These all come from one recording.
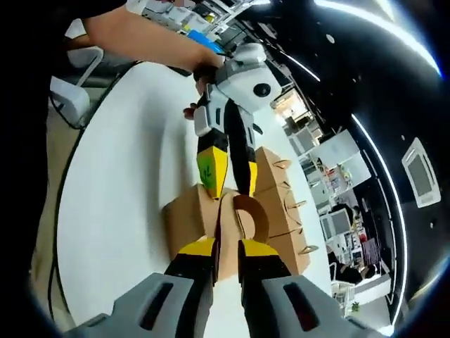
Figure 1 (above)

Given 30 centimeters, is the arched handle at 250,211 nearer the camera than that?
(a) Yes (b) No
a

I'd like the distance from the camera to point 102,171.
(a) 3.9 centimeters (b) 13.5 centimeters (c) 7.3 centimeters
b

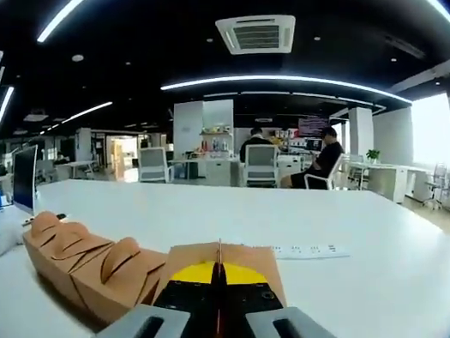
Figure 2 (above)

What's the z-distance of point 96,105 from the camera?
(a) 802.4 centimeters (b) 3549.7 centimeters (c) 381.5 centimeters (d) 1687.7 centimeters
c

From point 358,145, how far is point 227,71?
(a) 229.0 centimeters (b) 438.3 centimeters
b

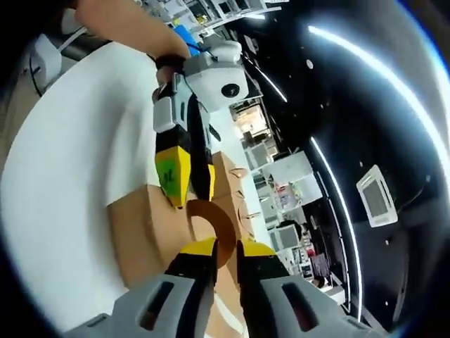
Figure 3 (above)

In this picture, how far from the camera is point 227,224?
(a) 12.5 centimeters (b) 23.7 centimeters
a

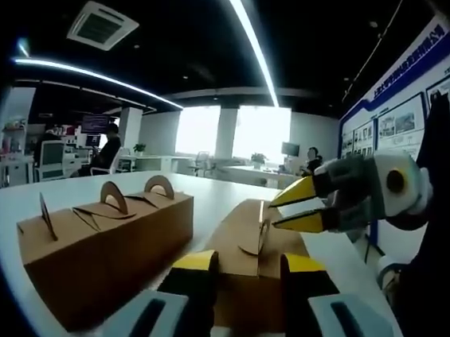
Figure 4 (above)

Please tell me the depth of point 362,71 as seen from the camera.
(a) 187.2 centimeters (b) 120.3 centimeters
a

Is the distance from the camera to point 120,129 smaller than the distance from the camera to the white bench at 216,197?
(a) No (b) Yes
a

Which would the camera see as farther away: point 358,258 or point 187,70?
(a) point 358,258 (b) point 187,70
b

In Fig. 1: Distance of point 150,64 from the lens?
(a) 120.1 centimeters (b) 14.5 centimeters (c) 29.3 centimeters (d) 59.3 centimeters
c

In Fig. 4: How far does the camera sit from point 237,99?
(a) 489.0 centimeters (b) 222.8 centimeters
a

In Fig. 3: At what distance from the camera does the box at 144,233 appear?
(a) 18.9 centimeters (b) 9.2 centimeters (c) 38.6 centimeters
b

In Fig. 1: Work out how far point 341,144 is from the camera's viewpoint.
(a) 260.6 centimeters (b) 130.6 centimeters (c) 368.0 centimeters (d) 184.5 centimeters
c

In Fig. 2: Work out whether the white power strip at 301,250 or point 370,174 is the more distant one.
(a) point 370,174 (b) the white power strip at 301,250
a

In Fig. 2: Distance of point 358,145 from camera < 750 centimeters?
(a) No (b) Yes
b

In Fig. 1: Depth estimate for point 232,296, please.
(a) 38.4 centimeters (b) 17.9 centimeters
b

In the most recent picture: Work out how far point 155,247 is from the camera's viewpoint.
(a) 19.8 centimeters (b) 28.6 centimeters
a

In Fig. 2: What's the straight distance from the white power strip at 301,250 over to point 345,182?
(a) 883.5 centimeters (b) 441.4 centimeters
b

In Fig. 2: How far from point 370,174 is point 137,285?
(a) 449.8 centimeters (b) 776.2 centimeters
a

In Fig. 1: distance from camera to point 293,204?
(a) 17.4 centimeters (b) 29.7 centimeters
b

